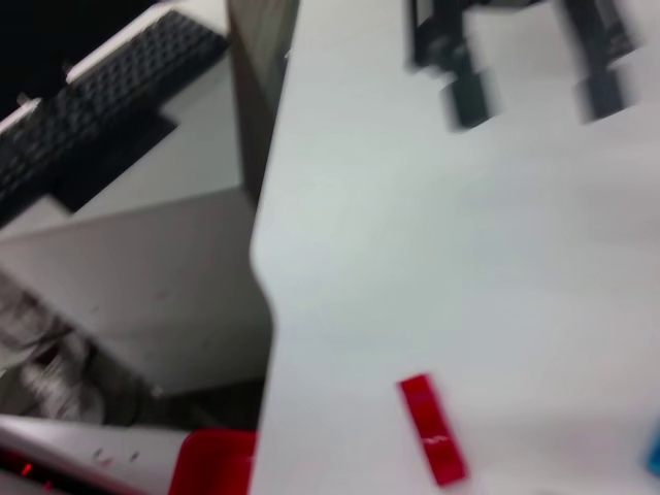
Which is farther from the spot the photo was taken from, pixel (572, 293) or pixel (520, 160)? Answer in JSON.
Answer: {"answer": "pixel (520, 160)"}
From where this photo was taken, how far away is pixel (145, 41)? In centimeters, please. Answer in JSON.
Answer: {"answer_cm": 82.4}
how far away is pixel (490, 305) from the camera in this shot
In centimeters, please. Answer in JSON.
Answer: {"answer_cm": 32.2}
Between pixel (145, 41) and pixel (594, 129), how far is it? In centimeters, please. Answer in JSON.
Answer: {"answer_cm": 63.8}
